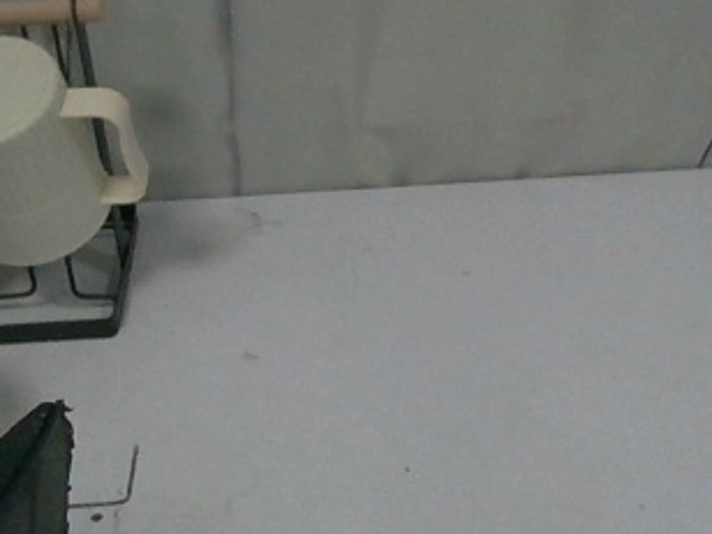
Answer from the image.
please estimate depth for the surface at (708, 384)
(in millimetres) 489 millimetres
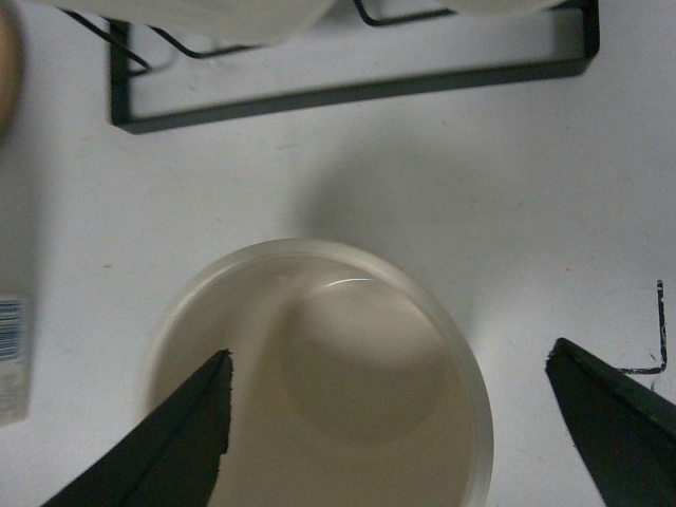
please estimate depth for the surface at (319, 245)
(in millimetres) 109 millimetres
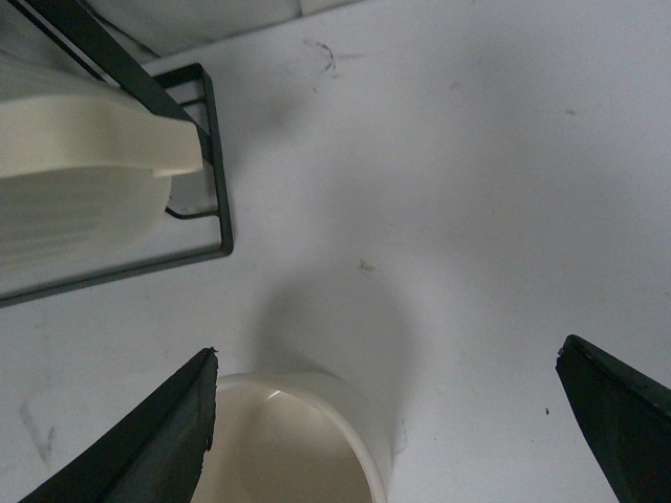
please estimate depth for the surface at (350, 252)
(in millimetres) 239 millimetres
